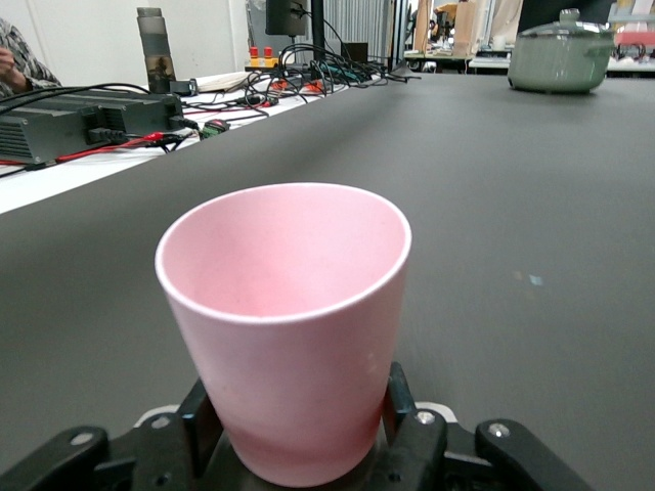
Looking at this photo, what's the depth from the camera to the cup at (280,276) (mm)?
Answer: 152 mm.
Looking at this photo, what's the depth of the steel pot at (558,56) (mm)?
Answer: 999 mm.
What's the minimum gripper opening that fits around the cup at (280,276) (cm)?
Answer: 5.8 cm.
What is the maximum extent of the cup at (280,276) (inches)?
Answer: 3.8 in.
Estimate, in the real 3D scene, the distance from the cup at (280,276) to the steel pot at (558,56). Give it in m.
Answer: 1.151 m.
